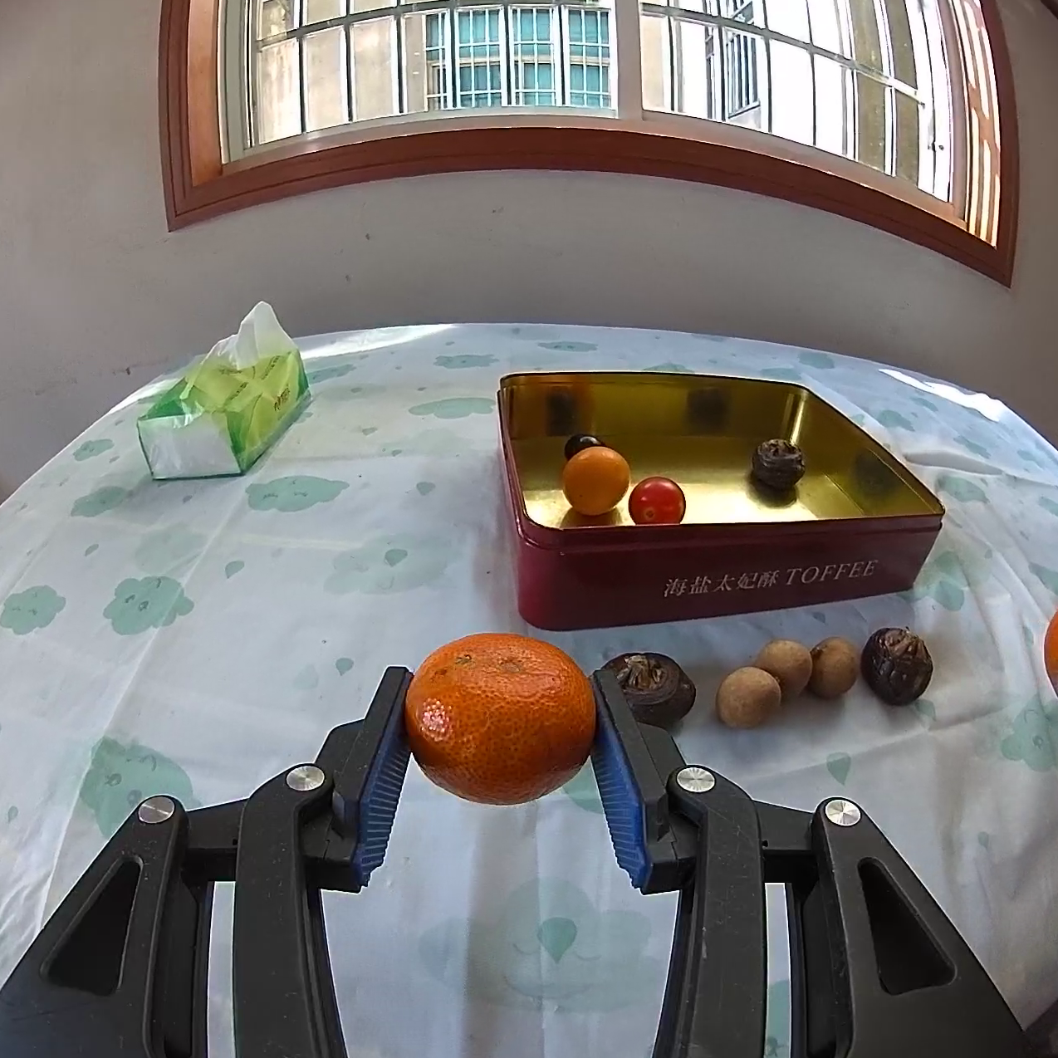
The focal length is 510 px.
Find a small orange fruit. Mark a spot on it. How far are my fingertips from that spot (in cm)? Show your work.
Where the fingertips would meet: pixel (497, 682), depth ≈ 13.1 cm
Small orange fruit: pixel (596, 481), depth ≈ 26.0 cm
Forward = object depth - fingertip depth = 26.0 - 13.1 = 12.9 cm
Right of the fingertips ≈ 5.1 cm
Down from the fingertips ≈ -7.0 cm
Distance = √(forward² + right² + down²) = √(12.9² + 5.1² + (-7.0)²) = 15.5 cm
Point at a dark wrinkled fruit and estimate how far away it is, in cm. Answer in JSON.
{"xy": [776, 464], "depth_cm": 28.9}
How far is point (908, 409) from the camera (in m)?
0.44
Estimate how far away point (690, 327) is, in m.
0.68
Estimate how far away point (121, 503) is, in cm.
30.9
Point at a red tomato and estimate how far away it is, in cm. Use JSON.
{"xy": [656, 499], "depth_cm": 24.9}
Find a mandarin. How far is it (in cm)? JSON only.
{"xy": [501, 717], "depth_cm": 9.3}
